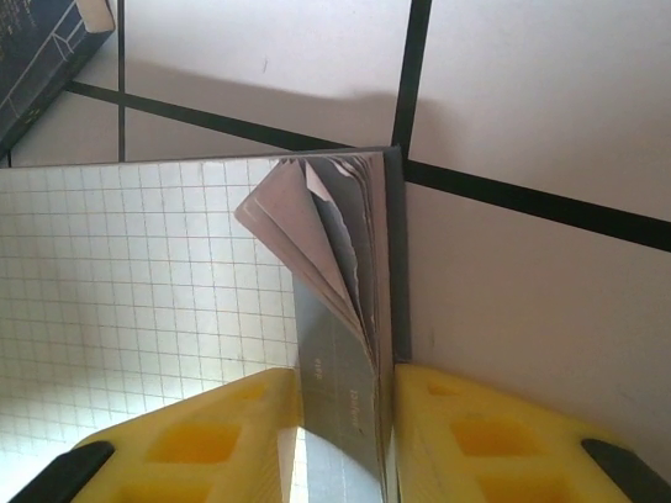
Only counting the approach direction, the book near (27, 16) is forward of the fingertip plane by 0.098m.
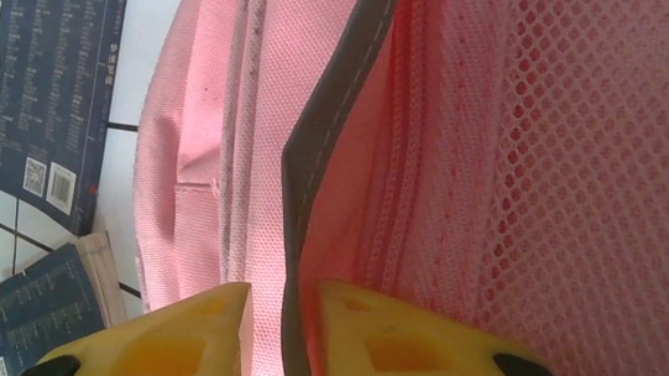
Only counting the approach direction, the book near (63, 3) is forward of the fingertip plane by 0.276m.
